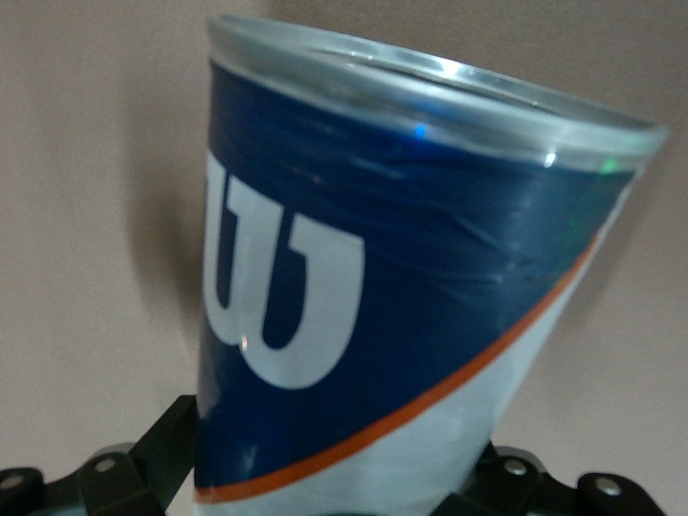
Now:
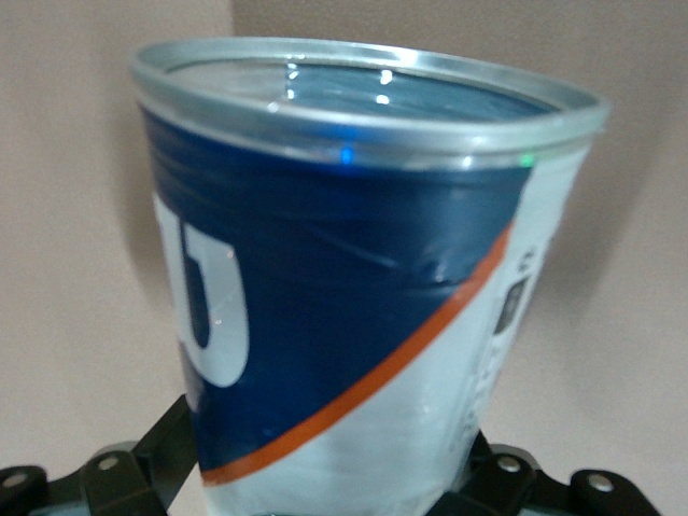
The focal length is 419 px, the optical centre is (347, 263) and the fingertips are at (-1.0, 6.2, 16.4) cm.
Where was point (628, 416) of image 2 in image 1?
[598, 426]
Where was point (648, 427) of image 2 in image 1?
[616, 438]
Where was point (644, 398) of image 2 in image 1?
[616, 410]
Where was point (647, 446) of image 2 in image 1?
[613, 457]
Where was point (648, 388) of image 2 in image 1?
[621, 401]
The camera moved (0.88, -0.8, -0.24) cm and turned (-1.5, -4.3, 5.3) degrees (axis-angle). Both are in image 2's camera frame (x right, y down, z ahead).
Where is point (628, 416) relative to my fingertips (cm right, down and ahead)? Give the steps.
Same point in image 1: (598, 426)
Lens distortion: small
With the camera's turn undone = (598, 426) rotated by (1.5, 4.3, -5.3) degrees = (655, 395)
Disparity in x = 655 - 628 = 27 px
Pixels from centre = 655 - 347 = 308 px
Depth = (focal length × move right - pixels from centre × move ahead) / disparity = (419 × 0.88 - 308 × (-0.24)) / 27 = (368.72 - (-73.92)) / 27 = 442.64 / 27 = 16.4 cm
Right of the camera ≈ 11.1 cm
Down from the camera ≈ 6.1 cm
From the fingertips = (right, down, depth) - fingertips = (11.1, 6.1, 16.4) - (-1.0, 6.2, 16.4) = (12.1, -0.1, 0.0) cm
Would closing now pinch that exact spot? no
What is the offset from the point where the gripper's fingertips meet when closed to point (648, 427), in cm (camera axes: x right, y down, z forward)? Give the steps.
Same point in image 1: (616, 438)
Lens distortion: small
With the camera's turn undone = (616, 438) rotated by (1.5, 4.3, -5.3) degrees = (675, 406)
Disparity in x = 675 - 648 = 27 px
Pixels from centre = 675 - 347 = 328 px
Depth = (focal length × move right - pixels from centre × move ahead) / disparity = (419 × 0.88 - 328 × (-0.24)) / 27 = (368.72 - (-78.72)) / 27 = 447.44 / 27 = 16.6 cm
Right of the camera ≈ 12.1 cm
Down from the camera ≈ 6.6 cm
From the fingertips = (right, down, depth) - fingertips = (12.1, 6.6, 16.6) - (-1.0, 6.2, 16.4) = (13.1, 0.4, 0.2) cm
Would closing now pinch that exact spot? no
